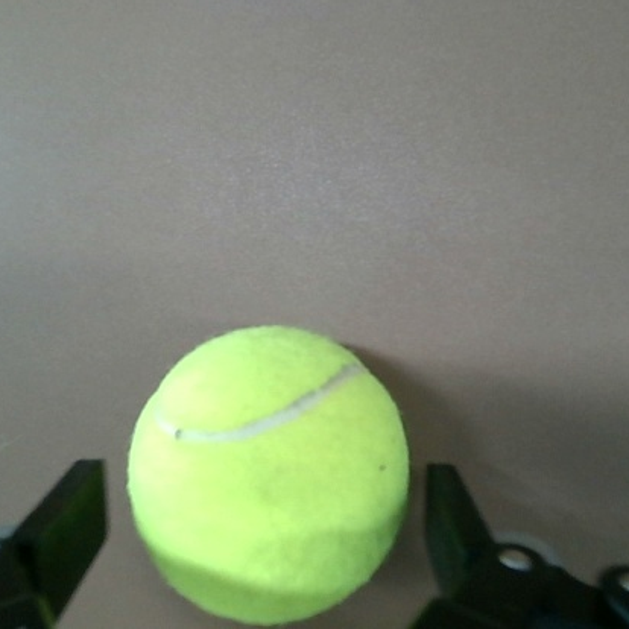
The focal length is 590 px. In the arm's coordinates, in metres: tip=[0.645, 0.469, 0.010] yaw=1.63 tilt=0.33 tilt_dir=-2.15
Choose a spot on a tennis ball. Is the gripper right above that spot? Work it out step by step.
Tennis ball: pixel (269, 461)
Going straight down, the gripper lands at: (270, 480)
Offset right in the image: about 0.013 m
Offset up in the image: about 0.016 m
Image right, in the arm's axes = (cos(yaw), sin(yaw)) = (cos(1.63), sin(1.63)) = (-0.059, 0.998)
Image up, in the arm's axes = (-sin(yaw), cos(yaw)) = (-0.998, -0.059)
Move = offset right * image right + offset up * image up = 0.013 * (-0.059, 0.998) + 0.016 * (-0.998, -0.059) = (-0.017, 0.012) m
Target = tip + move = (0.645, 0.469) + (-0.017, 0.012) = (0.628, 0.481) m
Distance to move = sqrt((-0.017)^2 + 0.012^2) = 0.021 m
Lined up (within 0.02 m)? 0.021 >= 0.02, so no
